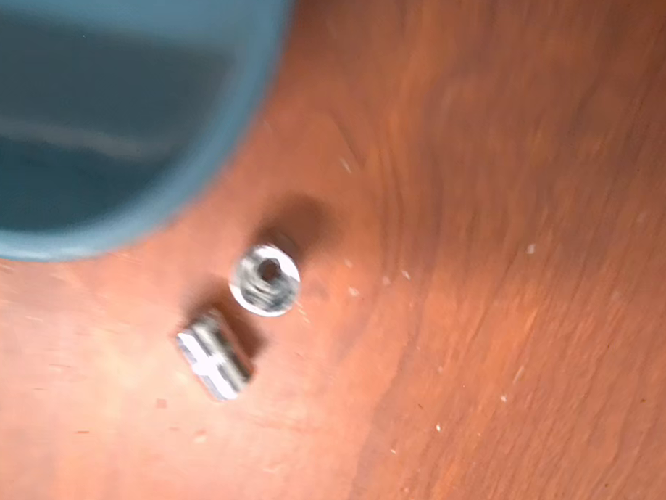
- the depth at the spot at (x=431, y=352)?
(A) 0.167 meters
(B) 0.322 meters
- (A) 0.167 meters
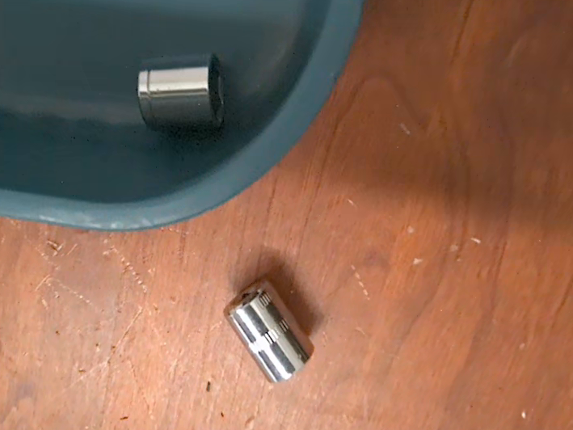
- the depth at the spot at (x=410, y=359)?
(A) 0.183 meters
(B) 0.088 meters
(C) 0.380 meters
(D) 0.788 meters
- (A) 0.183 meters
